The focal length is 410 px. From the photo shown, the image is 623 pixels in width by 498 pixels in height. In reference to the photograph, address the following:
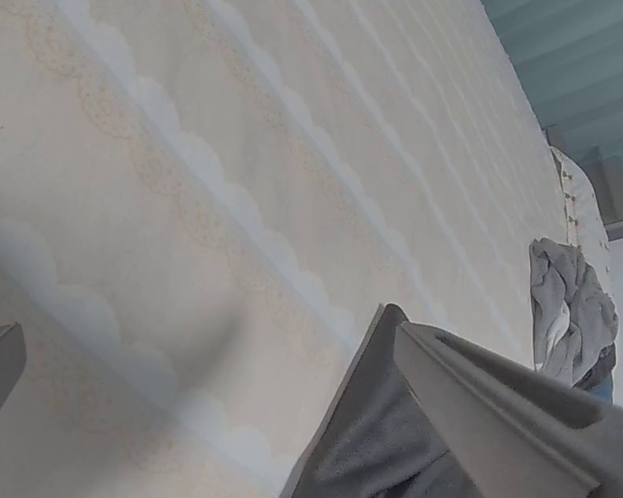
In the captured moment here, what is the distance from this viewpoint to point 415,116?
34.5 centimetres

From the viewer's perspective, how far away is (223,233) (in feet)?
0.529

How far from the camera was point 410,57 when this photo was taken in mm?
372

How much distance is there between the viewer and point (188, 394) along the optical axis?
0.462ft

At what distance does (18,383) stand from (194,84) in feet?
0.423

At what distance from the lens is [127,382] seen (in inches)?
4.83

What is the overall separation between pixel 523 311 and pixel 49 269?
1.896 ft

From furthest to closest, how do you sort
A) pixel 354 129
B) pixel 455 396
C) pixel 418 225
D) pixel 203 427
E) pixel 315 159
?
pixel 418 225, pixel 354 129, pixel 315 159, pixel 203 427, pixel 455 396

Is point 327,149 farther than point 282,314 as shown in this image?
Yes

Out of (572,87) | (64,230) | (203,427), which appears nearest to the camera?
(64,230)

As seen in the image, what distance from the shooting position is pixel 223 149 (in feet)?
0.543

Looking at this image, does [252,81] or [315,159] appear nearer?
[252,81]

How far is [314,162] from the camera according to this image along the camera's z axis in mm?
216

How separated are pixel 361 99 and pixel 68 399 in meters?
0.245

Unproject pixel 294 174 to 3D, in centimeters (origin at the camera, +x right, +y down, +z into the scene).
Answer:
(-0.8, -3.7, 20.2)

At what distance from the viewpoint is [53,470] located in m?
0.100

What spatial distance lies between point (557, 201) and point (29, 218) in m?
1.284

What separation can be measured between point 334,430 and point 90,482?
11.5cm

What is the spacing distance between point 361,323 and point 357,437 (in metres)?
0.060

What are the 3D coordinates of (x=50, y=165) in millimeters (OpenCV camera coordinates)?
(-79, -22, 105)

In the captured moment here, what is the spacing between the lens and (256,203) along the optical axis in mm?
178

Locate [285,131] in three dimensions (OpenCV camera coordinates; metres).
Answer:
(-0.012, -0.058, 0.200)

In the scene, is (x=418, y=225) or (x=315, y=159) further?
(x=418, y=225)
